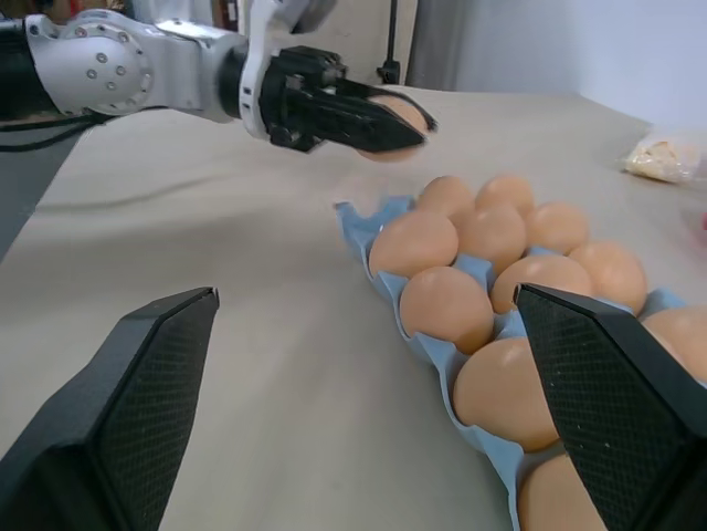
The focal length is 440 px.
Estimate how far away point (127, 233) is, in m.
0.319
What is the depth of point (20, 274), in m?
0.272
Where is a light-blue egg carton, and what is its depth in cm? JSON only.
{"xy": [509, 459], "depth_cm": 14.8}
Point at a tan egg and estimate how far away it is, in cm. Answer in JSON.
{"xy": [445, 304], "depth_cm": 20.1}
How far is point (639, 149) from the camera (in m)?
0.491
